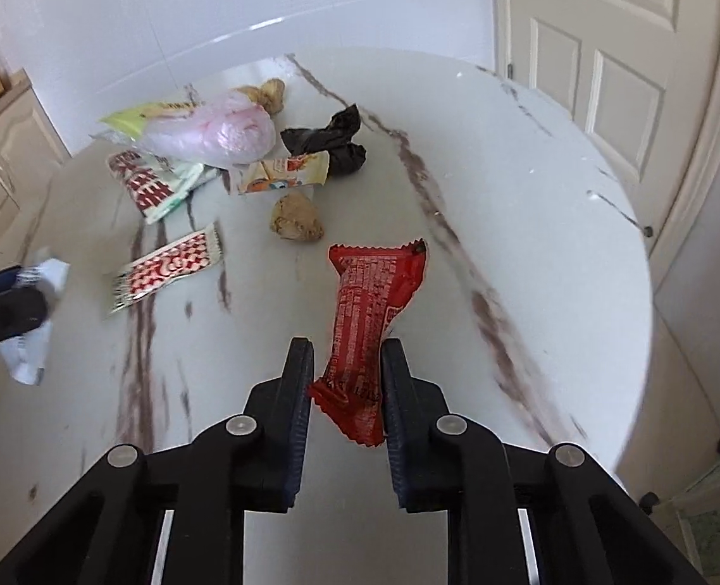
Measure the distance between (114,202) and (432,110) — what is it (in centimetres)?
25.6

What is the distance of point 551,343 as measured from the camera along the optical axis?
138mm

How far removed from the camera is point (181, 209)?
9.18 inches

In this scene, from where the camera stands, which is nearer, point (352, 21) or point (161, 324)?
point (161, 324)

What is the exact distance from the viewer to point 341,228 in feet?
0.643

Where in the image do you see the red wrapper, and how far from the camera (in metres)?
(368, 327), 0.115 metres

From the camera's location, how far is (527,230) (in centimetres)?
17.4

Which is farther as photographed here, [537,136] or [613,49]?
[613,49]

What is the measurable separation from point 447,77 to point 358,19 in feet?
3.274

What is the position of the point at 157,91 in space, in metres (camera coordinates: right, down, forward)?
(-0.660, -0.645, 1.028)

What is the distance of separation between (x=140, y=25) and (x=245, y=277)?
3.938 ft

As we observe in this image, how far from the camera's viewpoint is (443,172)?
21.1cm

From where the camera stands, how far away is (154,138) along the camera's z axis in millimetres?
222

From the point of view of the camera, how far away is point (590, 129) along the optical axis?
0.878 meters

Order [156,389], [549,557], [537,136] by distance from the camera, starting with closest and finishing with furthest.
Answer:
[549,557] < [156,389] < [537,136]

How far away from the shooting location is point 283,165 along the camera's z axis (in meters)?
0.203

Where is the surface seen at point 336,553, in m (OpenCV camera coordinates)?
(-0.006, 0.086, 0.108)

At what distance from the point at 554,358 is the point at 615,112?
0.952 metres
